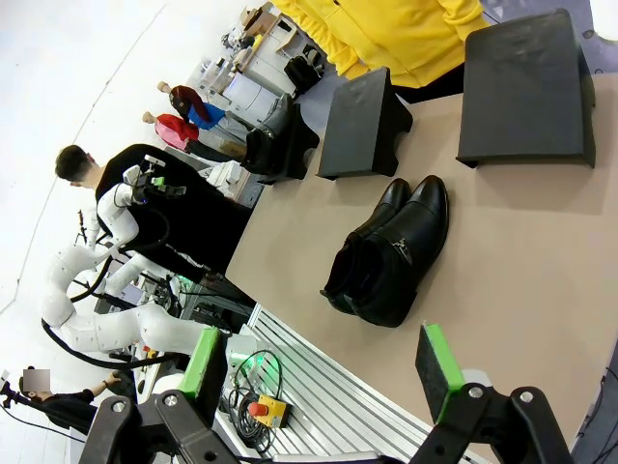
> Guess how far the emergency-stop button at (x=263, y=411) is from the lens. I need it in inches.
32.9
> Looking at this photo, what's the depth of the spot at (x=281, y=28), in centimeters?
411.5
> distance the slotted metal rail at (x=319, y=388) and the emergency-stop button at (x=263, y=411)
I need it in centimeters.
16.4
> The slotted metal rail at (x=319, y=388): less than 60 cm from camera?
No.
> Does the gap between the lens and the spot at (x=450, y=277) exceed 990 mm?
No.
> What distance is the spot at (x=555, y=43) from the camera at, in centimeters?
35.5
